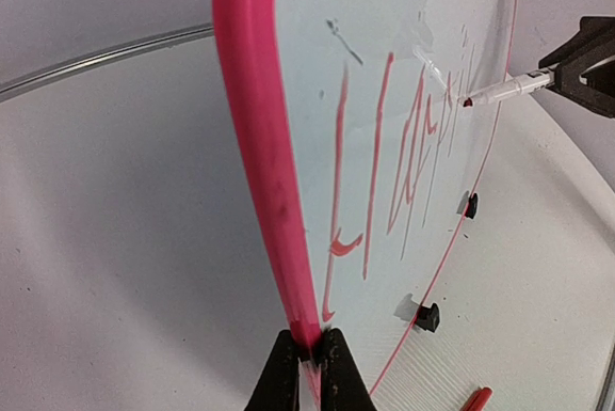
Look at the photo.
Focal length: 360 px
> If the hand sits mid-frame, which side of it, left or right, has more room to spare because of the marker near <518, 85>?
Left.
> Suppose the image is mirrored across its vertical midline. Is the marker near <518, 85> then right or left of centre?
Left.
